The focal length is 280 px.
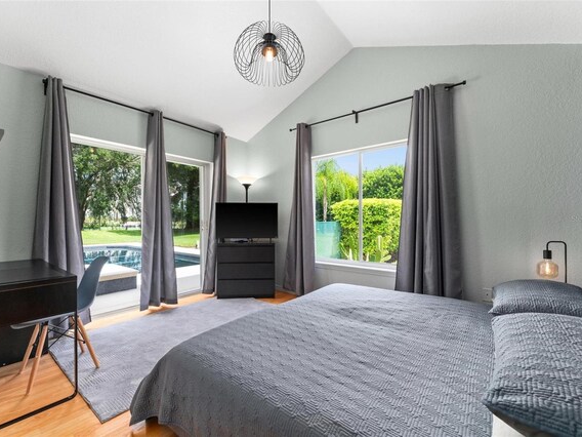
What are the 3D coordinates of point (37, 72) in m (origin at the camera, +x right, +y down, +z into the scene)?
(-2.34, -1.34, 2.52)

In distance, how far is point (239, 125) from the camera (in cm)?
430

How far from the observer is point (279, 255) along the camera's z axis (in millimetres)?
4425

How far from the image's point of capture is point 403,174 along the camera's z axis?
10.8 ft

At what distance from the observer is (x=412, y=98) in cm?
309

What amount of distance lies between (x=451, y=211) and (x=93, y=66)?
373cm

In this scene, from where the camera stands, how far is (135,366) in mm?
2143

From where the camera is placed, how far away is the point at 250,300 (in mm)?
3820

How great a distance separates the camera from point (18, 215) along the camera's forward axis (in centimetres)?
246

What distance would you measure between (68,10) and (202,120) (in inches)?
72.9

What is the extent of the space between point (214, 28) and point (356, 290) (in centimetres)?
279

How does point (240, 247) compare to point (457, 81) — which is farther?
point (240, 247)

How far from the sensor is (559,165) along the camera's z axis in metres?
2.42

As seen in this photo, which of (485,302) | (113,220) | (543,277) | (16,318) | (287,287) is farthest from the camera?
(287,287)

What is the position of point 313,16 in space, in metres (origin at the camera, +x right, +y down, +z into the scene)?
(0.22, -2.08, 2.95)

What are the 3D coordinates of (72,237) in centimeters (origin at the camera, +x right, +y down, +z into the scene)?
(-210, 18, 265)

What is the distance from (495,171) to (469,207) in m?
0.38

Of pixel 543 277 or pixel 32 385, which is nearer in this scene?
pixel 32 385

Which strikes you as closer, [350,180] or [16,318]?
[16,318]

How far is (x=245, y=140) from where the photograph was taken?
471 cm

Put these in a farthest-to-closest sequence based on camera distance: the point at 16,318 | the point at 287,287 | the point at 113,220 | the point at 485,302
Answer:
the point at 287,287
the point at 113,220
the point at 485,302
the point at 16,318

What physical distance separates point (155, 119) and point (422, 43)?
10.2 feet

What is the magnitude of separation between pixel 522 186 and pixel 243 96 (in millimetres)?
3183
